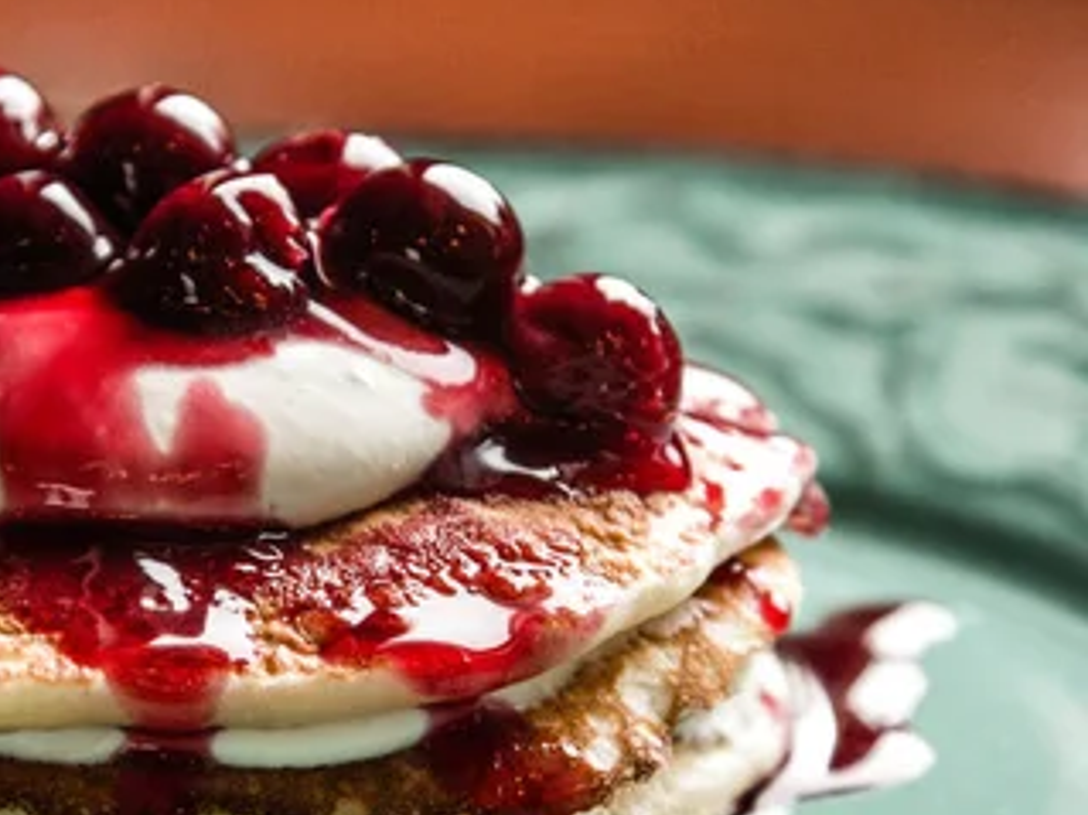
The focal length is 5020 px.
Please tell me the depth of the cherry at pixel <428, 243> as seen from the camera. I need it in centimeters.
~46.9 cm
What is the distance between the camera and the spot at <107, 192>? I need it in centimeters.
~48.3 cm
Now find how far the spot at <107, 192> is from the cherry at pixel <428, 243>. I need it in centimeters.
~3.4 cm
